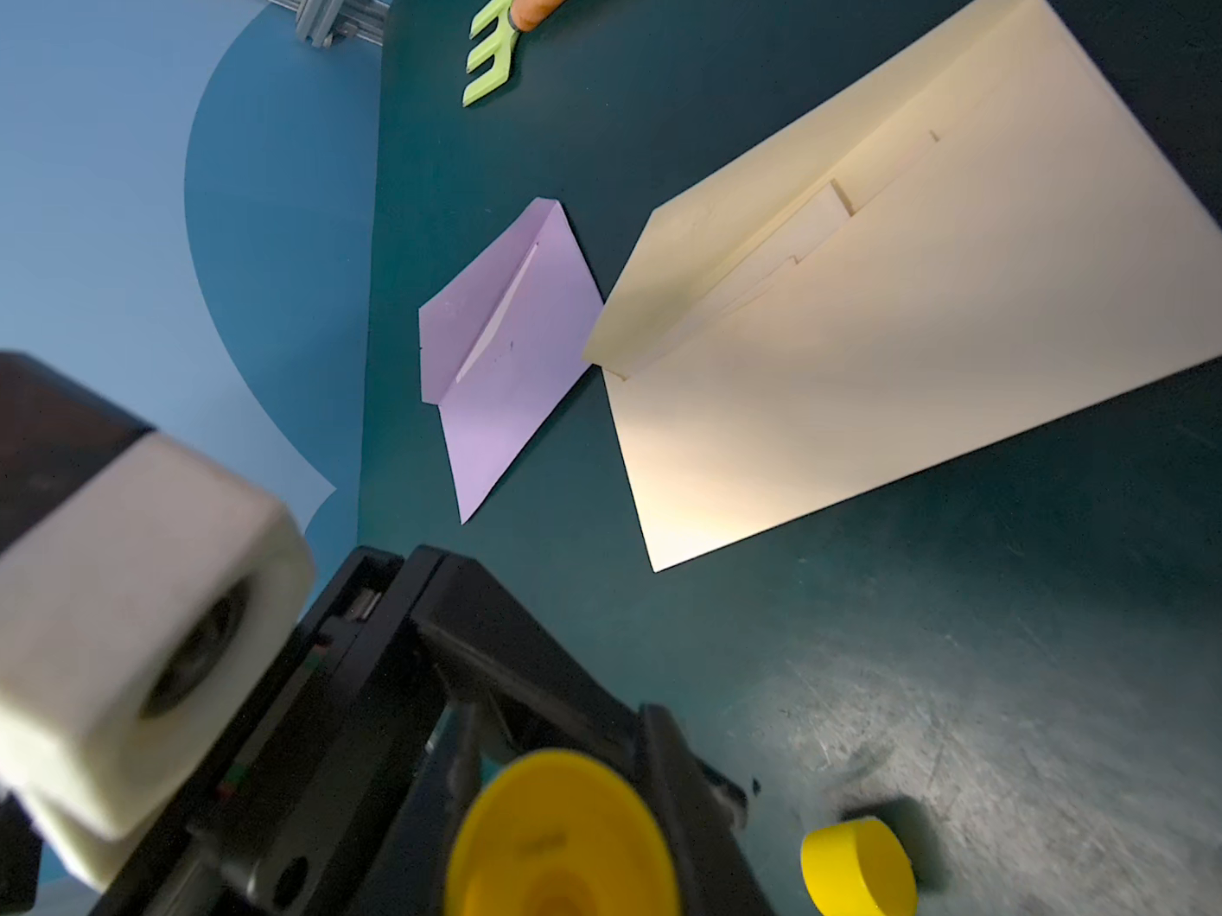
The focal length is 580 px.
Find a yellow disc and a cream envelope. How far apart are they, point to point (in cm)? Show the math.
Yellow disc: at (563, 864), depth: about 7.3 cm
Cream envelope: at (922, 333), depth: about 19.8 cm
Offset across the image: about 15.0 cm
Depth offset = 19.8 - 7.3 = 12.5 cm
Distance = sqrt(offset across the image^2 + depth offset^2) = sqrt(15.0^2 + 12.5^2) = 19.5 cm
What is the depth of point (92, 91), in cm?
58.8
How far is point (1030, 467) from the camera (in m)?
0.17
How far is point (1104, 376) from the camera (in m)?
0.16
